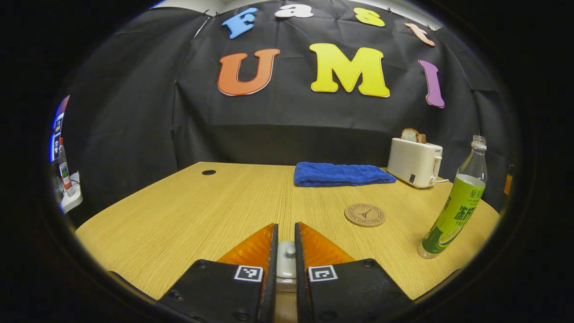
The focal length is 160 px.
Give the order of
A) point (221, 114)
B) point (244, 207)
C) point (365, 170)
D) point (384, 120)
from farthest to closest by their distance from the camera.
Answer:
point (221, 114) → point (384, 120) → point (365, 170) → point (244, 207)

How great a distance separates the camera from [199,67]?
1.982ft

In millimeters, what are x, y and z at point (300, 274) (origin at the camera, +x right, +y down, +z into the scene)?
(8, 70, 64)

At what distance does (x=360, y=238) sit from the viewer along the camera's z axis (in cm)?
21.2

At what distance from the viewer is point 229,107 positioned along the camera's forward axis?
0.634 metres

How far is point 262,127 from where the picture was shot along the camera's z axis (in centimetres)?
62.3

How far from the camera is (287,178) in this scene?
50.9 centimetres

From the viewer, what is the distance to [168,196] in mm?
311

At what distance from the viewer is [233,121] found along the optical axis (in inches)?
25.11

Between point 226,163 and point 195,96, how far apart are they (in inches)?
17.24

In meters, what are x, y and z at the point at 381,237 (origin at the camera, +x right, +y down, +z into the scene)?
(0.166, 0.149, 0.204)

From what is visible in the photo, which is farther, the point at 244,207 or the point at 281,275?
the point at 244,207

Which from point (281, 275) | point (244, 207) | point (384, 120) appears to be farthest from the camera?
point (384, 120)

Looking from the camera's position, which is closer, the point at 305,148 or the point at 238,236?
the point at 238,236

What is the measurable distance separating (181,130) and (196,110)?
0.154 m

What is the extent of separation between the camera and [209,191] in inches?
14.81

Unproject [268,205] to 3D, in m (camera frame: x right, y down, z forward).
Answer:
(-0.042, 0.111, 0.333)

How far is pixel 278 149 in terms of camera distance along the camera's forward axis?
0.636 meters

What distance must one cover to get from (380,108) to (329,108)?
22.6 cm

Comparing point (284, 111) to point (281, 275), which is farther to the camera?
point (284, 111)

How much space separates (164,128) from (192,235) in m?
0.713

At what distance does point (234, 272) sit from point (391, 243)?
0.833ft

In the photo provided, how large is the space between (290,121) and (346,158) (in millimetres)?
286
